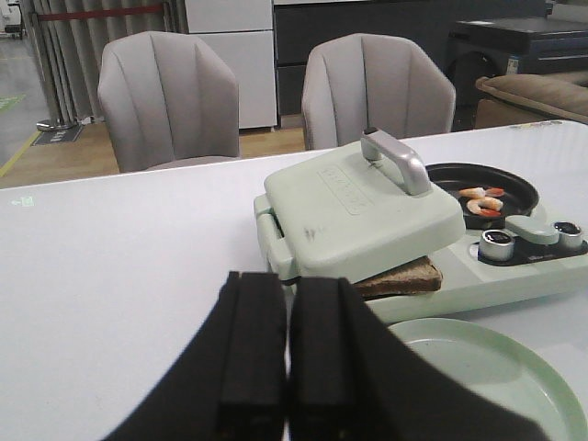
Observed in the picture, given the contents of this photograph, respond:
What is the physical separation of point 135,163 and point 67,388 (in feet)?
4.165

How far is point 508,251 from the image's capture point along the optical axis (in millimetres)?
466

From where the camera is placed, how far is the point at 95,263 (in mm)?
602

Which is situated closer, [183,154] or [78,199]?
[78,199]

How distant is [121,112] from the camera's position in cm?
152.4

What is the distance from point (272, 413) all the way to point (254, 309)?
0.092 ft

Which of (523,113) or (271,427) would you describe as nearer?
(271,427)

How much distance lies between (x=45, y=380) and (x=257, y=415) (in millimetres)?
443

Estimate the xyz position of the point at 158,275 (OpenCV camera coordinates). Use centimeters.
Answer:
(-17.3, 9.6, 57.5)

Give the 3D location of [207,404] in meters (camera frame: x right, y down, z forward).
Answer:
(-0.013, 0.030, 0.067)

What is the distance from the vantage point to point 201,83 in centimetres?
166.7

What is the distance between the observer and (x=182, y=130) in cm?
171.7

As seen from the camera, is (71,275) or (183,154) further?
(183,154)

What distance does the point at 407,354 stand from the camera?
3.05 inches

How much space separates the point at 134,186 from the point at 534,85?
4.986ft

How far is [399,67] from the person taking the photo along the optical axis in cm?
141.1

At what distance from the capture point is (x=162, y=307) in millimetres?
518

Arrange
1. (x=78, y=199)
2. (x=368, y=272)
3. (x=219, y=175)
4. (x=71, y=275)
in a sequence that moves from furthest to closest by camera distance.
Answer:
(x=219, y=175)
(x=78, y=199)
(x=71, y=275)
(x=368, y=272)

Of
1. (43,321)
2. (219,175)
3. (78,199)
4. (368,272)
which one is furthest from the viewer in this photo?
(219,175)

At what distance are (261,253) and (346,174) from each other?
0.166 m

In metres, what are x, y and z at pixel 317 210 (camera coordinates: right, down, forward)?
(0.024, 0.012, 0.483)

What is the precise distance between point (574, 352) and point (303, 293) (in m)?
0.442

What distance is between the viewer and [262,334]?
87 millimetres
